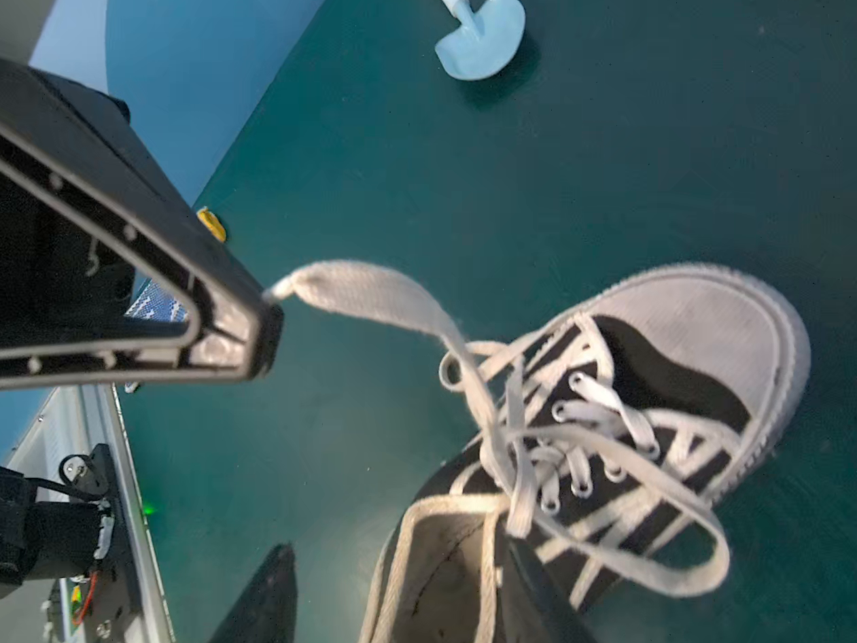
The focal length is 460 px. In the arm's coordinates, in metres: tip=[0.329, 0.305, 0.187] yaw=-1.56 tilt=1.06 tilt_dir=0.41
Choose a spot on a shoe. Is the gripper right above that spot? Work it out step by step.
Shoe: at (655, 387)
Going straight down, the gripper lands at: (586, 554)
Gap right in the image ≈ 0.050 m
Gap up in the image ≈ 0.060 m
Image right, in the arm's axes = (cos(yaw), sin(yaw)) = (cos(-1.56), sin(-1.56)) = (0.011, -1.000)
Image up, in the arm's axes = (-sin(yaw), cos(yaw)) = (1.000, 0.011)
Move = gap right · image right + gap up · image up = 0.050 · (0.011, -1.000) + 0.060 · (1.000, 0.011) = (0.061, -0.049) m
Target = tip + move = (0.329, 0.305) + (0.061, -0.049) = (0.390, 0.256) m
Length of the move = √(0.061² + (-0.049)²) = 0.078 m
Lined up (within 0.02 m)? 0.078 ≥ 0.02, so no
